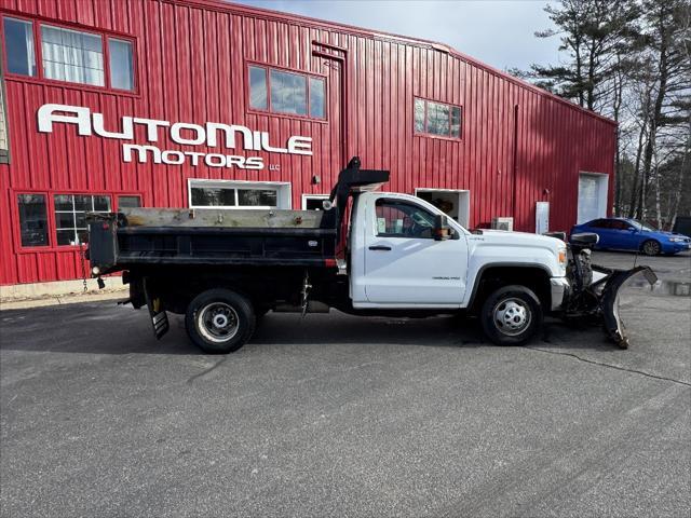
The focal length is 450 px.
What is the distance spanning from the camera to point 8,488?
2.89 metres

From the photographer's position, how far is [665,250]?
16859 millimetres

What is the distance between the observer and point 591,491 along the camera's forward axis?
2.76 meters

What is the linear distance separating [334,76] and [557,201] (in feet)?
38.6

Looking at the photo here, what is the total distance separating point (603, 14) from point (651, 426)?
3327 centimetres

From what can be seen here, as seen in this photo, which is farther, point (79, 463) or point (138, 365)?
point (138, 365)

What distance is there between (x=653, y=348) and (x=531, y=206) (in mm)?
13547

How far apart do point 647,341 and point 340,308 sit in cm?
411

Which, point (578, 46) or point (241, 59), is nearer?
point (241, 59)

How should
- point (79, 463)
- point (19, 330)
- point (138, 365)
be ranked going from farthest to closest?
point (19, 330) → point (138, 365) → point (79, 463)

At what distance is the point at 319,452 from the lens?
3.28 metres

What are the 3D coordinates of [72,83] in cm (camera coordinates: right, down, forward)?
(-602, -387, 991)

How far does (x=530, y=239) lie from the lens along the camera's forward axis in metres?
5.82

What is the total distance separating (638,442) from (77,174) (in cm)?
1109

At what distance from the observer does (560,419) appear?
373 cm

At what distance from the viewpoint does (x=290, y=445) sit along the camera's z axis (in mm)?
3393

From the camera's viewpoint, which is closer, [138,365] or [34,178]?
[138,365]

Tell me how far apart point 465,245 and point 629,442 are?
2.93 m

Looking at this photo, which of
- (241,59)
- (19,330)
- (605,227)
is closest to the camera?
(19,330)

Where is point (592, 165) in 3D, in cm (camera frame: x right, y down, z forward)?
(1135, -430, 2067)

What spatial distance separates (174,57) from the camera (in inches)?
431

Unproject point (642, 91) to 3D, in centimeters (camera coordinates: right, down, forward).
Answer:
(1711, -966, 2584)

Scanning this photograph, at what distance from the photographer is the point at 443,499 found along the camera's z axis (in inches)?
107
